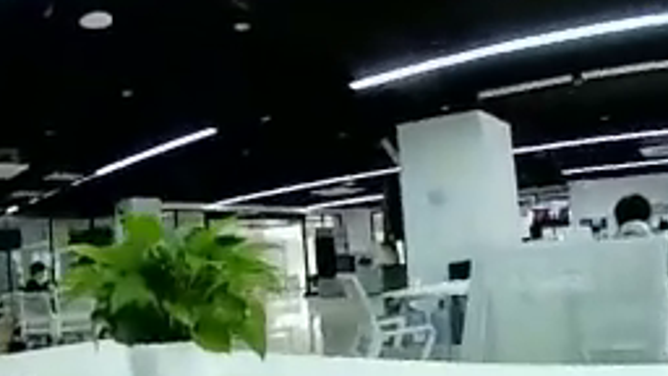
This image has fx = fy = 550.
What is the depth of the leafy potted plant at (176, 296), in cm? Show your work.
Actual span ≈ 26.2 cm
Edge pixels: (117, 339), (249, 245)
Span in the image = √((249 - 117)² + (339 - 245)²) = 162 px
Distance from the camera = focal length · actual span / span in the image = 550 · 26.2 / 162 = 89.0 cm
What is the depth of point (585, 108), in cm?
506.1
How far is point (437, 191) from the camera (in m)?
5.322
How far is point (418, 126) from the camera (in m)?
5.389
